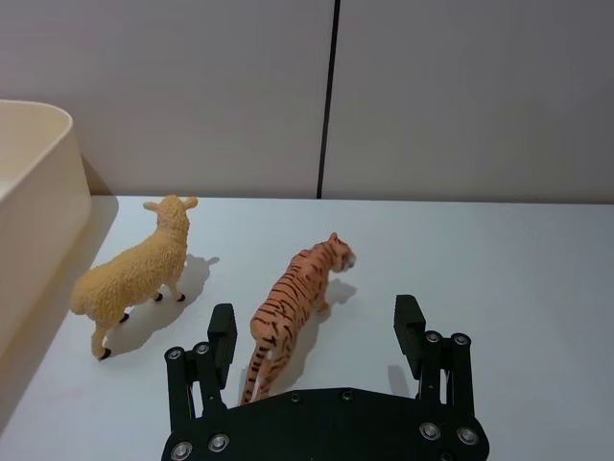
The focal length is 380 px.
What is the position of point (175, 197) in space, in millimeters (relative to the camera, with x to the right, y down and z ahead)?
(-82, -20, 230)

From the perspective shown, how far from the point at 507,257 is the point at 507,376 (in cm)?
11.6

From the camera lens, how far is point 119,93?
292 mm

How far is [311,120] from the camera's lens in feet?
1.044

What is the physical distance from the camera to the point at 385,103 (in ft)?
1.031

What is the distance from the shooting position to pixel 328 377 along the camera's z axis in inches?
8.72

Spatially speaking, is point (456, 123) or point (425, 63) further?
point (456, 123)

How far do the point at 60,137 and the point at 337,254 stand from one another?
0.637 ft

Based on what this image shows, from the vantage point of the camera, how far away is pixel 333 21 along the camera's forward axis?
0.276 m

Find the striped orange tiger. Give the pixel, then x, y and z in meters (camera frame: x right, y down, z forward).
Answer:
(289, 305), at (-0.010, 0.038, 0.190)

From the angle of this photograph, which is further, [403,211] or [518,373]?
[403,211]

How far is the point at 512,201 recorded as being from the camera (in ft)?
1.280

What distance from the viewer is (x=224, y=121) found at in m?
0.312

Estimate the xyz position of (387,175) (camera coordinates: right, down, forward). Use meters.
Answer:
(0.074, -0.052, 0.356)

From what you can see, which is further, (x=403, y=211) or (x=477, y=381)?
(x=403, y=211)

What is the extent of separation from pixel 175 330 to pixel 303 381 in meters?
0.085

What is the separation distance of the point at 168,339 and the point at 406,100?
25.7 cm

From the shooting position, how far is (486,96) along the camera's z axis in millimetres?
318
